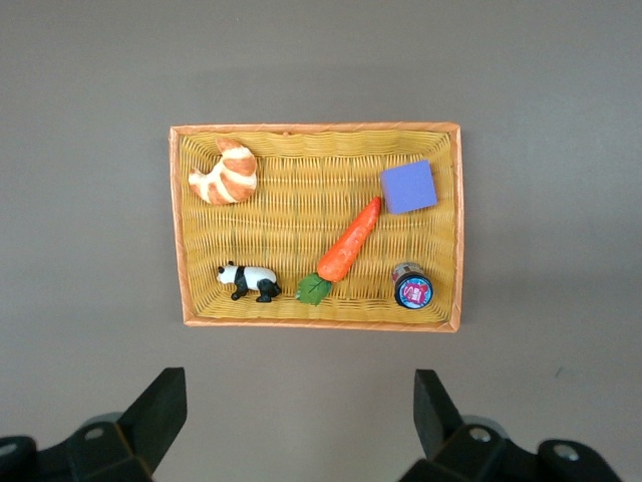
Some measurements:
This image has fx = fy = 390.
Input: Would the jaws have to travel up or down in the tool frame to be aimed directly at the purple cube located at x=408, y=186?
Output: up
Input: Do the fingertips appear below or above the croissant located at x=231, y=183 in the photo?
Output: below
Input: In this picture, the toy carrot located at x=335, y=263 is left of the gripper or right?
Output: right
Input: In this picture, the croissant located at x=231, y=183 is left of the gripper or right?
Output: left
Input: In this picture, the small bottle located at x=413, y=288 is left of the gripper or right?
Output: right
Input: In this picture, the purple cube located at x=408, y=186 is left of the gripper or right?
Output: right
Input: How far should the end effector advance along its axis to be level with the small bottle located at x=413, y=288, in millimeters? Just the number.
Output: 343
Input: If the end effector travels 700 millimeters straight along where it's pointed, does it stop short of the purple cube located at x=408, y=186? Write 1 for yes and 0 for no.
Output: 0
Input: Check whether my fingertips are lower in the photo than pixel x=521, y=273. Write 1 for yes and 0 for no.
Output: 1
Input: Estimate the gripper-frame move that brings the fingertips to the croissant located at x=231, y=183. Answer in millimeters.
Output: 122 to the left, 115 up, 395 forward
